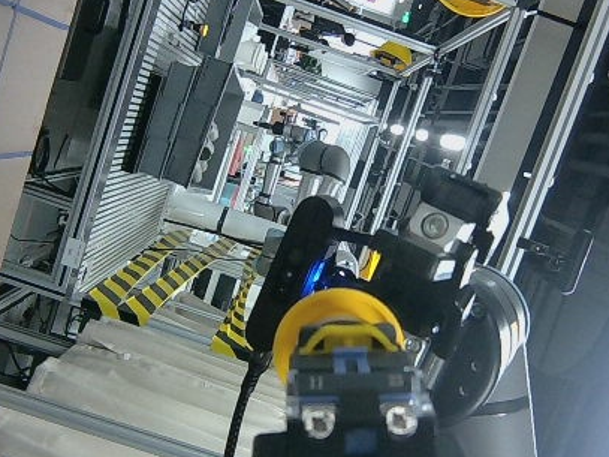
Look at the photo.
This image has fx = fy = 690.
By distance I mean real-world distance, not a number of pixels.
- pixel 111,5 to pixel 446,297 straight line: 2463mm
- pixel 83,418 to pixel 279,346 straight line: 1269mm
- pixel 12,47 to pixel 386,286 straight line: 970mm
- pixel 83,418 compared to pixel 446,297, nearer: pixel 446,297
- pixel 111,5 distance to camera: 2456mm
